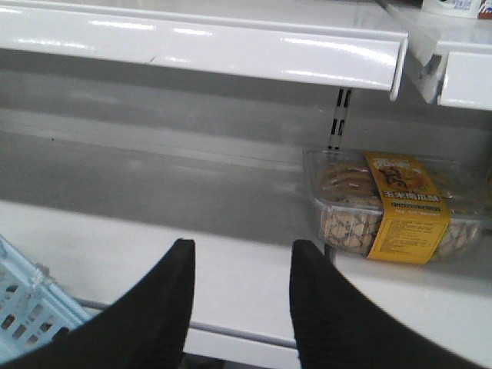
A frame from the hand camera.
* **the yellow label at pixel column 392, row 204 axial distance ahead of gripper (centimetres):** 29.2
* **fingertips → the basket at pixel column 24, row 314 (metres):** 0.337
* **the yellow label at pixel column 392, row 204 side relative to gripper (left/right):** right
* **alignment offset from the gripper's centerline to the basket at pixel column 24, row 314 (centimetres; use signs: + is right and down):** (-20.7, 18.7)
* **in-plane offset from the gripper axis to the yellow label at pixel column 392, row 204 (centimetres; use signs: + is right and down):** (17.2, 12.3)
